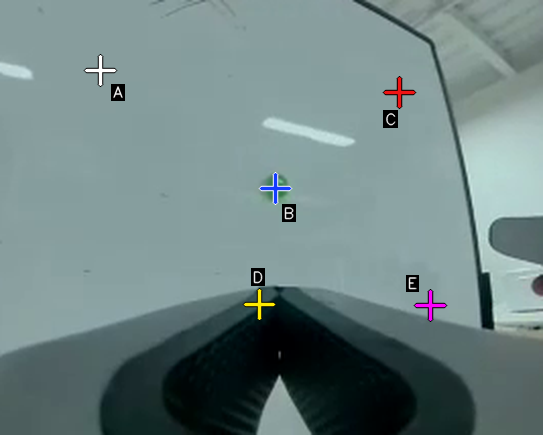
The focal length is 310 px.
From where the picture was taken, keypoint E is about 47.2 centimetres away.
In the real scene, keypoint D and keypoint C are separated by 54.8 centimetres, point to point.
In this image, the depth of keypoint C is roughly 51.9 centimetres.
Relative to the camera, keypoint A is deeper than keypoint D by 17.1 centimetres.
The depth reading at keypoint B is 36.3 centimetres.
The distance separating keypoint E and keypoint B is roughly 32.8 centimetres.
